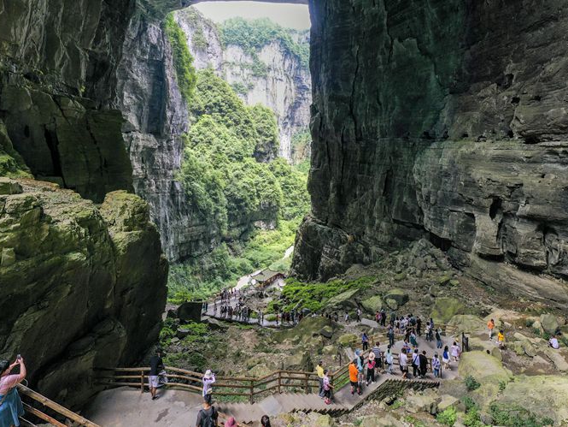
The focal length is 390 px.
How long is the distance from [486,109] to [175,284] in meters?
38.4

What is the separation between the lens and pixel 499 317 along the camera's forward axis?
16022 millimetres

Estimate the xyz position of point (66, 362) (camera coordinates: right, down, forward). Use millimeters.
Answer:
(-5466, 3744, 9940)

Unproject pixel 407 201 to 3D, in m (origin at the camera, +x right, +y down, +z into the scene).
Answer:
(8.60, -0.83, 26.44)

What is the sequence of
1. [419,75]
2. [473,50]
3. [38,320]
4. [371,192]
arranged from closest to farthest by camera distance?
[38,320]
[473,50]
[419,75]
[371,192]

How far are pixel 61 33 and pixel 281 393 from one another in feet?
65.1

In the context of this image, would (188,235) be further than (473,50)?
Yes

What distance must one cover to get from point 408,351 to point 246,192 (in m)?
52.2

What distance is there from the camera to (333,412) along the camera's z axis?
11.2 m

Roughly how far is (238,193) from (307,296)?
3942 centimetres

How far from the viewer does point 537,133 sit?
55.4 ft

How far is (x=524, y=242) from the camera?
56.8 ft

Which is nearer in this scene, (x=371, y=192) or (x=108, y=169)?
(x=108, y=169)

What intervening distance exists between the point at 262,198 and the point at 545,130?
53.1 m

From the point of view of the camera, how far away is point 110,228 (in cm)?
1340

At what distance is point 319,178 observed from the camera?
37775 millimetres

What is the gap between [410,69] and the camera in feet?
85.4

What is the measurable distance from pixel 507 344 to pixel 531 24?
14325 mm

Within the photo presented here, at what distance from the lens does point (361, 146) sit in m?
32.2

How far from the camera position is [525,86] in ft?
58.3

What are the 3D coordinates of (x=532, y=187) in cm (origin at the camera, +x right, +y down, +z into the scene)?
(1104, -113, 1676)

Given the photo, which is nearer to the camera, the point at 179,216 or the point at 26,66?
the point at 26,66

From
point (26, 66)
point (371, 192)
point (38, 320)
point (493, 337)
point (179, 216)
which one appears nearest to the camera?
point (38, 320)
